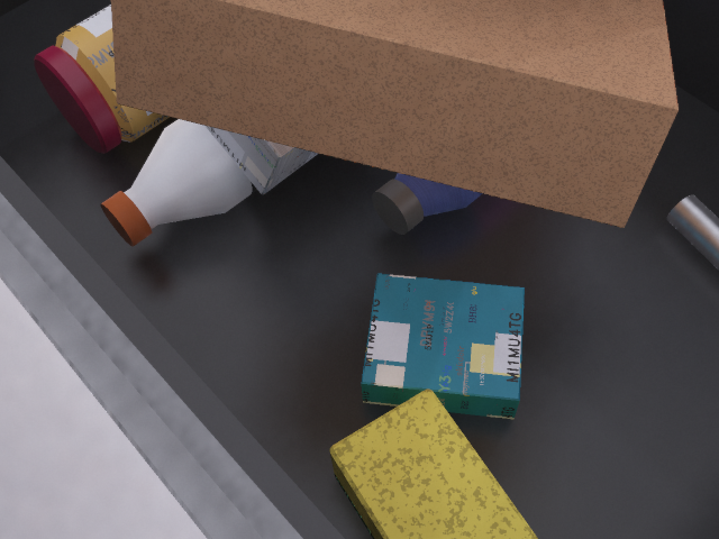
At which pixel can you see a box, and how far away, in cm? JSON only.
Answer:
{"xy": [445, 345], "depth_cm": 44.6}

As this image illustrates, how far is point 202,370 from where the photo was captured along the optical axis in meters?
0.47

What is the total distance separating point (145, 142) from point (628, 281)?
31.6 cm

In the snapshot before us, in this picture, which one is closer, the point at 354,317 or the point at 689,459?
the point at 689,459

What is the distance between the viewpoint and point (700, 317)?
1.571ft

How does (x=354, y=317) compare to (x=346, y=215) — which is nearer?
(x=354, y=317)

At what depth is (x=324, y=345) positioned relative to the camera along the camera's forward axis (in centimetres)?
47.9

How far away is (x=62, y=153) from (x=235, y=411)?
0.722 ft

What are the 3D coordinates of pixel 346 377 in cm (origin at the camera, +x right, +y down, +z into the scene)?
(-0.7, 5.9, 46.8)

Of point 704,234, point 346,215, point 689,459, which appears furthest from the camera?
point 346,215

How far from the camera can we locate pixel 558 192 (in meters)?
0.30

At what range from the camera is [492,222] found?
1.695 ft

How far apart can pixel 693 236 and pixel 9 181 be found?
36.5cm

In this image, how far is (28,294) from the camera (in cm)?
50.6

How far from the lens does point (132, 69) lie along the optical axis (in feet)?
1.00

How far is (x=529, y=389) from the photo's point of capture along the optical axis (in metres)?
0.46

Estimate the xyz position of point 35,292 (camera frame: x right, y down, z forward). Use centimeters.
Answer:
(-19.2, 1.4, 50.7)

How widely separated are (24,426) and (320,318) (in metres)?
0.83
